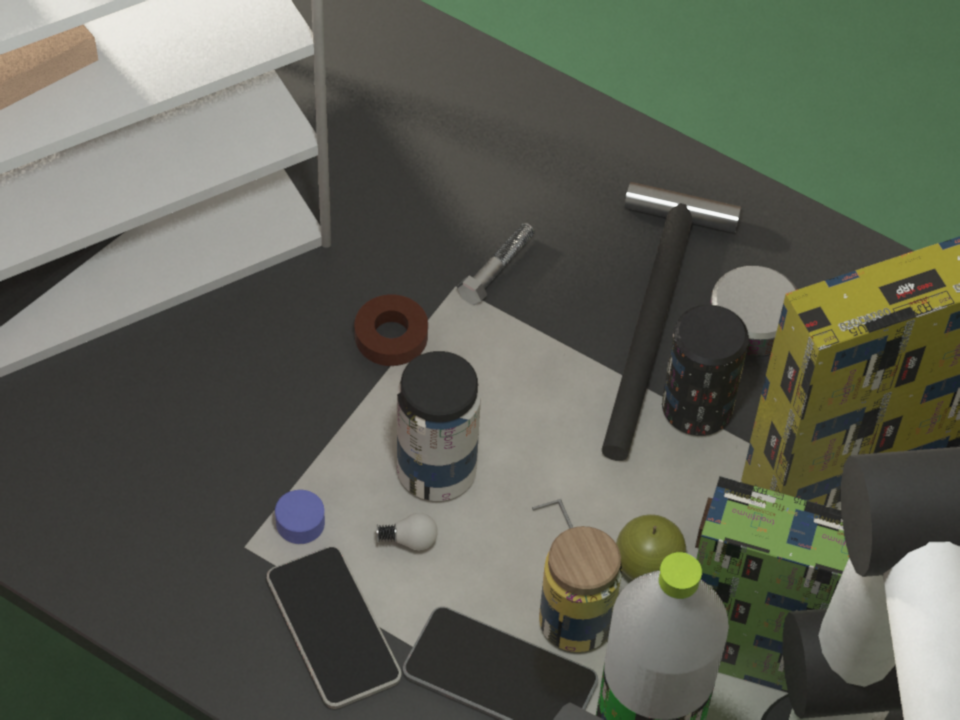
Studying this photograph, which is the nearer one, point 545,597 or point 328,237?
point 545,597

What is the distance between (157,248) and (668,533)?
1.883 ft

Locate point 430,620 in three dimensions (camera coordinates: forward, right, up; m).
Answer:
(1.999, -0.043, -0.224)

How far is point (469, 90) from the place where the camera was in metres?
2.353

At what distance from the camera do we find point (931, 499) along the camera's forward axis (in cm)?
152.4

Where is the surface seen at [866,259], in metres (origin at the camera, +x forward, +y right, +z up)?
(2.247, 0.374, 0.097)

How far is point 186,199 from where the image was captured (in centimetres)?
207.5

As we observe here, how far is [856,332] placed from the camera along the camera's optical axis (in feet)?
6.043

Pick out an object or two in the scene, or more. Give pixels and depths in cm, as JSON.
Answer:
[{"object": "can", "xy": [704, 369], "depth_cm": 203.2}, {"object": "bulb", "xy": [411, 531], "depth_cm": 202.4}]

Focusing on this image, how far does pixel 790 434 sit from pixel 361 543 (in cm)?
39.2

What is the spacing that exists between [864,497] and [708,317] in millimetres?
536

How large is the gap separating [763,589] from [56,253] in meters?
0.686

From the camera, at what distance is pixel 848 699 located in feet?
5.765

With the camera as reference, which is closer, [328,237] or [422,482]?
[422,482]

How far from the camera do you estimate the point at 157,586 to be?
6.624ft

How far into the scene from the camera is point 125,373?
7.034 feet

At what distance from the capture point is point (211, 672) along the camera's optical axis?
1974 mm

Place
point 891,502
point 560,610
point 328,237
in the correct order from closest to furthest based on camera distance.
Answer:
point 891,502
point 560,610
point 328,237
